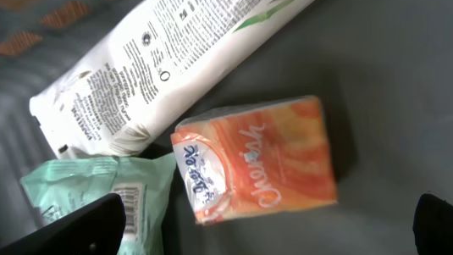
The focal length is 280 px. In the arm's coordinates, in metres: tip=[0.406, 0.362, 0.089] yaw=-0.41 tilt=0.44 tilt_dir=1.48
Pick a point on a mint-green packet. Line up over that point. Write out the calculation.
Mint-green packet: at (91, 183)
Going straight down, the gripper lands at: (274, 180)
Error right in the image ≈ -0.103 m
Error up in the image ≈ -0.008 m
Image right, in the arm's axes = (cos(yaw), sin(yaw)) = (cos(-0.41), sin(-0.41)) = (0.917, -0.399)
Image up, in the arm's axes = (-sin(yaw), cos(yaw)) = (0.399, 0.917)
Move = error right * image right + error up * image up = -0.103 * (0.917, -0.399) + (-0.008) * (0.399, 0.917) = (-0.098, 0.034) m
Target = tip + move = (0.406, 0.362) + (-0.098, 0.034) = (0.308, 0.396) m
Length of the move = sqrt((-0.098)^2 + 0.034^2) = 0.104 m
Lined up to begin with (within 0.02 m)? 0.104 >= 0.02, so no
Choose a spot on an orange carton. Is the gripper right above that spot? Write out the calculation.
Orange carton: at (260, 159)
Going straight down, the gripper lands at: (274, 180)
Error right in the image ≈ -0.007 m
Error up in the image ≈ 0.010 m
Image right, in the arm's axes = (cos(yaw), sin(yaw)) = (cos(-0.41), sin(-0.41)) = (0.917, -0.399)
Image up, in the arm's axes = (-sin(yaw), cos(yaw)) = (0.399, 0.917)
Move = error right * image right + error up * image up = -0.007 * (0.917, -0.399) + 0.010 * (0.399, 0.917) = (-0.002, 0.012) m
Target = tip + move = (0.406, 0.362) + (-0.002, 0.012) = (0.404, 0.374) m
Length of the move = sqrt((-0.002)^2 + 0.012^2) = 0.012 m
Lined up (within 0.02 m)? 0.012 < 0.02, so yes
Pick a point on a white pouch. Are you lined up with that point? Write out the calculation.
White pouch: at (170, 45)
Going straight down, the gripper lands at: (274, 180)
Error right in the image ≈ -0.050 m
Error up in the image ≈ 0.064 m
Image right, in the arm's axes = (cos(yaw), sin(yaw)) = (cos(-0.41), sin(-0.41)) = (0.917, -0.399)
Image up, in the arm's axes = (-sin(yaw), cos(yaw)) = (0.399, 0.917)
Move = error right * image right + error up * image up = -0.050 * (0.917, -0.399) + 0.064 * (0.399, 0.917) = (-0.020, 0.079) m
Target = tip + move = (0.406, 0.362) + (-0.020, 0.079) = (0.386, 0.441) m
Length of the move = sqrt((-0.020)^2 + 0.079^2) = 0.081 m
Lined up (within 0.02 m)? 0.081 >= 0.02, so no
